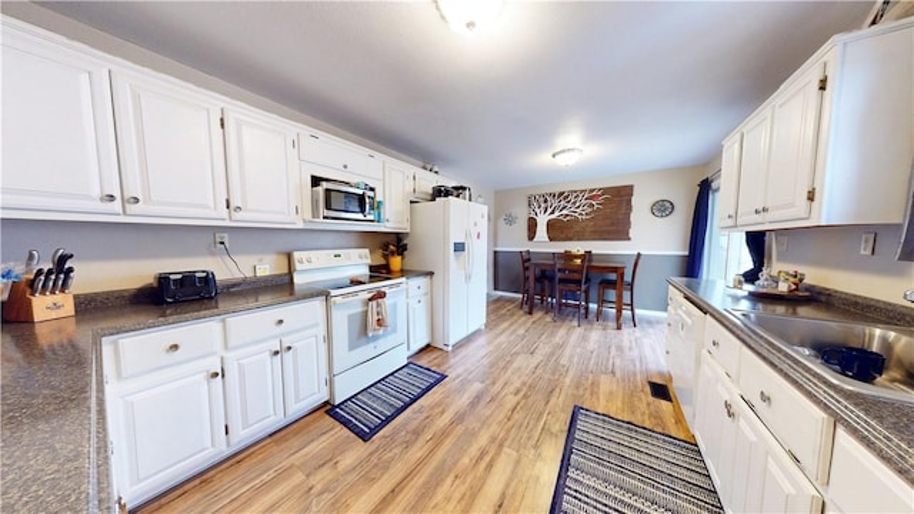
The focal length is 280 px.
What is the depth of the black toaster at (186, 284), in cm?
156.3
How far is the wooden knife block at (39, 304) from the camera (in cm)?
117.4
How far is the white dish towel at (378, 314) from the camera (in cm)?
217.0
